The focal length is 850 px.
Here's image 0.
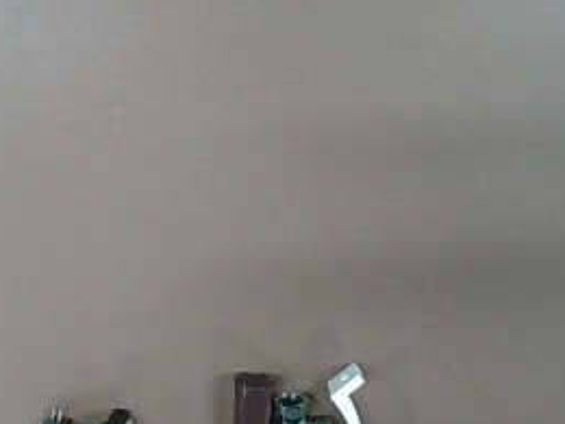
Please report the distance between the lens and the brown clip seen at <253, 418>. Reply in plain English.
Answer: The depth is 0.587m.
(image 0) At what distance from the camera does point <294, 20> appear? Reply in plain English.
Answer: Around 0.568m.
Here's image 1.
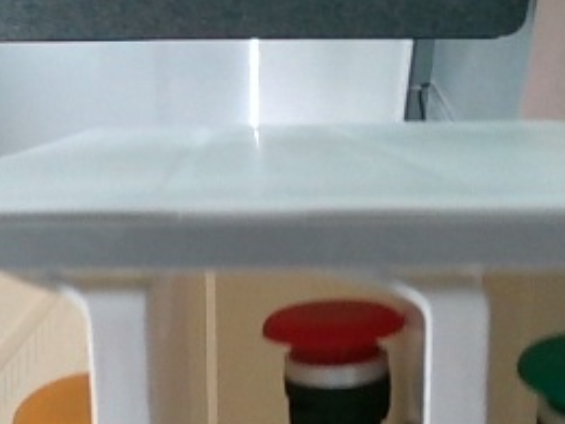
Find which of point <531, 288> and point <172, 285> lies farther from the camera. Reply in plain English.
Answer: Point <531, 288> is further away.
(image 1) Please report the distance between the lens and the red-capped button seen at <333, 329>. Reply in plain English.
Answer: The depth is 0.229m.
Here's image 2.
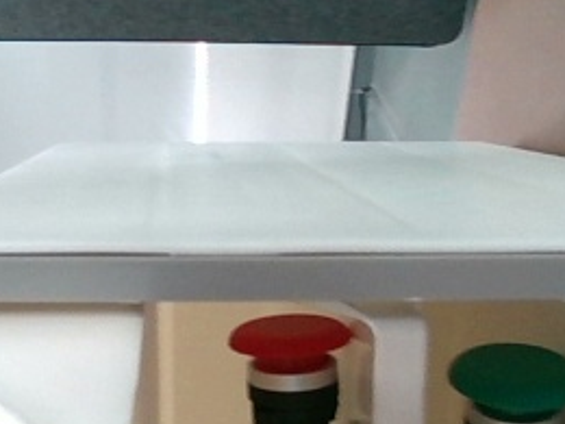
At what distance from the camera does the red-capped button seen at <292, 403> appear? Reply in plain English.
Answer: Roughly 0.263m from the viewpoint.
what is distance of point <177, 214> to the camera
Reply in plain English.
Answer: Approximately 0.241m.
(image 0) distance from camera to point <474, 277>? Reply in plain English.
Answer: Its depth is about 0.614m.
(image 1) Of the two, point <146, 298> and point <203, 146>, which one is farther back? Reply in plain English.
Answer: The more distant is point <203, 146>.
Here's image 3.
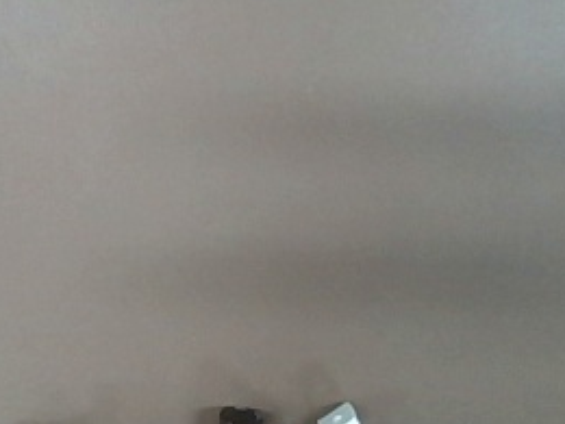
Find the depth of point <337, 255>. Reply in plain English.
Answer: About 0.549m from the camera.
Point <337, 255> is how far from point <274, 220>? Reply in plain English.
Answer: My estimate is 0.047m.
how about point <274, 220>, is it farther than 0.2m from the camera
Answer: Yes
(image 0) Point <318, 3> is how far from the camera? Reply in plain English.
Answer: About 0.568m.
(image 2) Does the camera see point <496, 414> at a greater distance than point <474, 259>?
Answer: Yes
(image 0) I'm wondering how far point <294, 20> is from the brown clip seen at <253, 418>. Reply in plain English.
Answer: The distance is about 0.273m.
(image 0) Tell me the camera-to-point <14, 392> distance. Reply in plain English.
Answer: The camera is 0.591m from point <14, 392>.
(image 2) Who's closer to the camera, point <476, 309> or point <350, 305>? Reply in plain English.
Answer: Point <350, 305> is nearer the lens.
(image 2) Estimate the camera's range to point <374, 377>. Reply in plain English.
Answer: Somewhere near 0.208m.
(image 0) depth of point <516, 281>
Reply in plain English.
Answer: Around 0.618m.
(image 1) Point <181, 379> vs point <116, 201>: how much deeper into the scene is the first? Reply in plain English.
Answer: By about 0.028m.
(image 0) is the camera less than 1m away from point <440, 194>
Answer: Yes
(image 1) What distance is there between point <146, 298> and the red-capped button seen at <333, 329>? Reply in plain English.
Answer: Approximately 0.078m.
